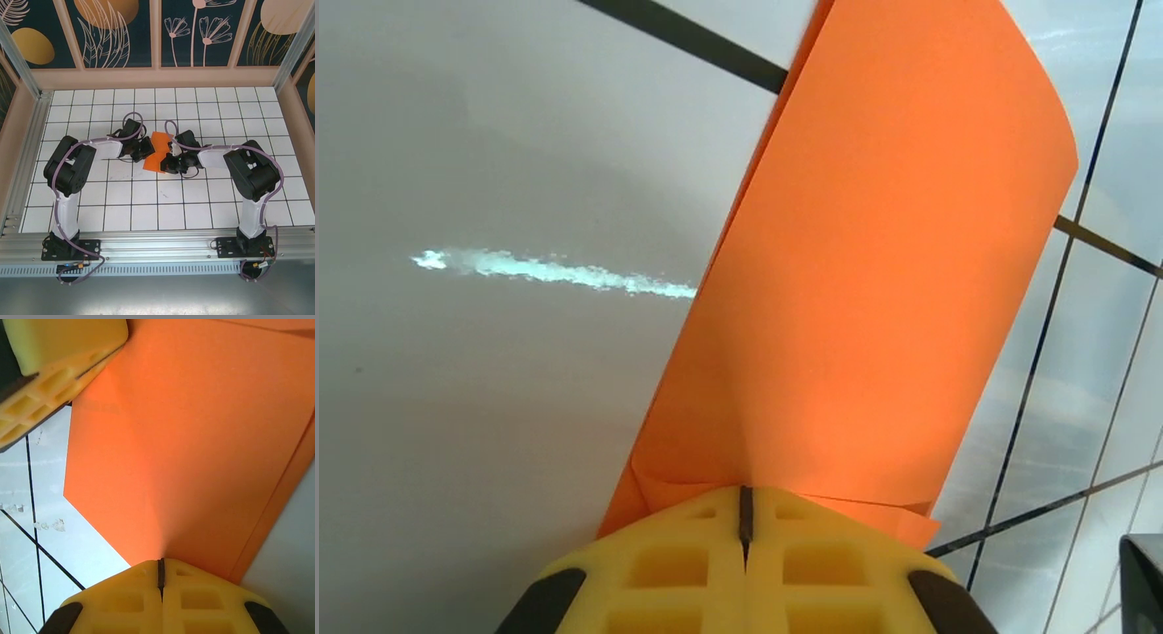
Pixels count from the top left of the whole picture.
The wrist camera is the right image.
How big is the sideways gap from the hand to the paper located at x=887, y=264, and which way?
right by 2.8 cm
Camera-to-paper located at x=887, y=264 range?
approx. 10.4 cm
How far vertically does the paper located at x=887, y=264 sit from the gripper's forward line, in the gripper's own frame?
up by 3.6 cm
